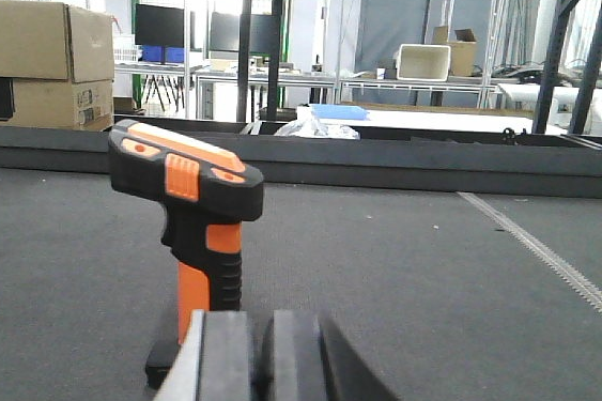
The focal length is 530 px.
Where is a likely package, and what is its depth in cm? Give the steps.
Location: (26, 63)
Opposite edges: (12, 124), (17, 1)
Apparent size = √((17 − 12)² + (124 − 1)²) = 123 px
Physical size ≈ 21.9 cm
Distance = focal length × physical size ÷ apparent size = 530 × 21.9 ÷ 123 = 94.4 cm
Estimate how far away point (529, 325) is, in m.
0.493
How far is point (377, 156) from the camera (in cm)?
93.4
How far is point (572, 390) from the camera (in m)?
0.400
